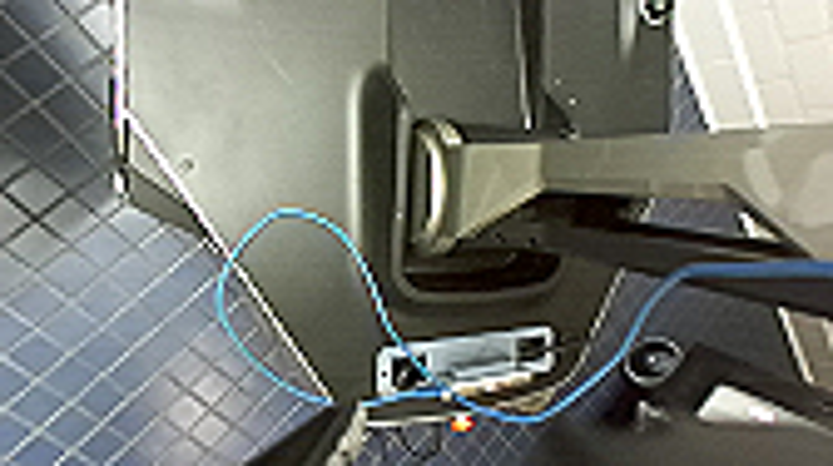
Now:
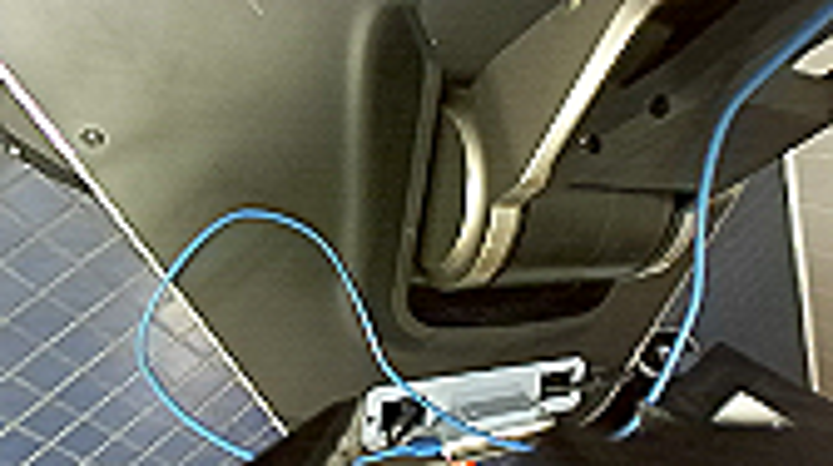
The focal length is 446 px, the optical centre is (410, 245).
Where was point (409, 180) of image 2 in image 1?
[395, 181]
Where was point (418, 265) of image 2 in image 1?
[407, 241]
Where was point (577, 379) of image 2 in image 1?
[549, 344]
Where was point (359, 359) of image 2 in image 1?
[369, 322]
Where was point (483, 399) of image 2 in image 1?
[472, 359]
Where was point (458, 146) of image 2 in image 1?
[425, 151]
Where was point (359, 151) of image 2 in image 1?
[359, 167]
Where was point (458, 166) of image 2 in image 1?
[426, 164]
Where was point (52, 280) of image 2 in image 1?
[110, 316]
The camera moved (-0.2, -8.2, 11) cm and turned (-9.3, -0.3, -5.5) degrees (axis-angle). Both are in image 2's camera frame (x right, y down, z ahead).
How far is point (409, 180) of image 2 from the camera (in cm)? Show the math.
In image 1: (395, 181)
Lens distortion: small
Without the rotation = (395, 181) rotated by (9.3, 0.3, 5.5) degrees = (407, 104)
Disparity in y = 104 − 180 = -76 px
Pixels from centre = 104 − 245 = -141 px
Depth = (focal length × move down − pixels from centre × move ahead) / disparity = (446 × (-8.2) − (-141) × 11) / (-76) = (-3657.2 − (-1551)) / (-76) = -2106.2 / (-76) = 27.7 cm
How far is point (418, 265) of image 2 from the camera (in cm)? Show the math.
In image 1: (407, 241)
Lens distortion: small
Without the rotation = (407, 241) rotated by (9.3, 0.3, 5.5) degrees = (413, 168)
Disparity in y = 168 − 265 = -97 px
Pixels from centre = 168 − 245 = -77 px
Depth = (focal length × move down − pixels from centre × move ahead) / disparity = (446 × (-8.2) − (-77) × 11) / (-97) = (-3657.2 − (-847)) / (-97) = -2810.2 / (-97) = 29.0 cm
